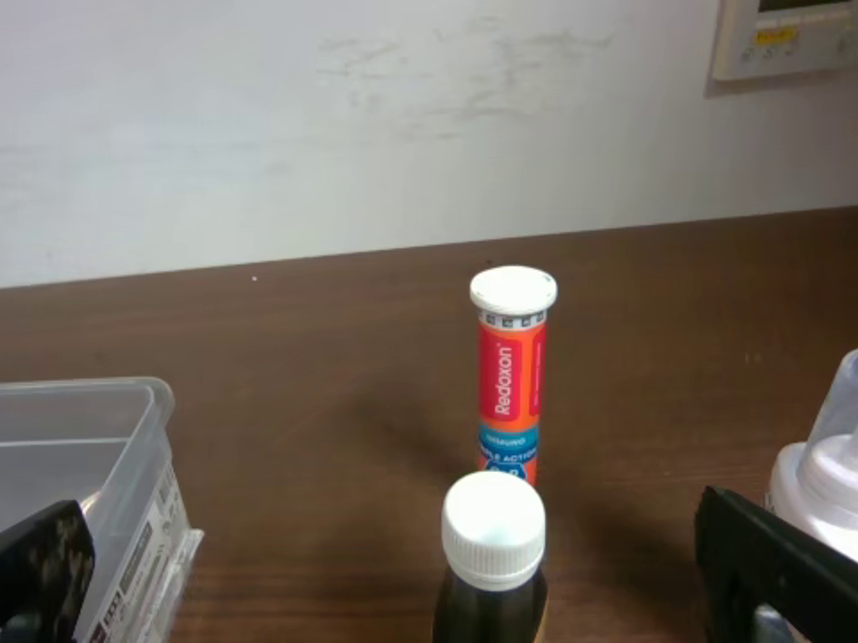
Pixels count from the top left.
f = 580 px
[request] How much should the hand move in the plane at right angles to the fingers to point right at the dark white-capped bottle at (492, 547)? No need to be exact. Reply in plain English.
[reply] The gripper is lined up with the dark white-capped bottle at (492, 547) once it moves 34 millimeters right and 51 millimeters down.
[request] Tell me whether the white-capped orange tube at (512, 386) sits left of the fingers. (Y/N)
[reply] N
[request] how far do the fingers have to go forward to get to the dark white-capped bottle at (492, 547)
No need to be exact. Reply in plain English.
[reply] The axial distance from the jaws to the dark white-capped bottle at (492, 547) is 46 millimeters.
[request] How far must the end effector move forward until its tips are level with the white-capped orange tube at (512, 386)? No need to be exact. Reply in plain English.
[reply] Only counting the approach direction, the white-capped orange tube at (512, 386) is forward of the fingertip plane by 139 millimeters.
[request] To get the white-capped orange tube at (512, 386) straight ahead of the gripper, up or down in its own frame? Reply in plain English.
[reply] For pointing at the white-capped orange tube at (512, 386), the required vertical shift in the tool frame is down.
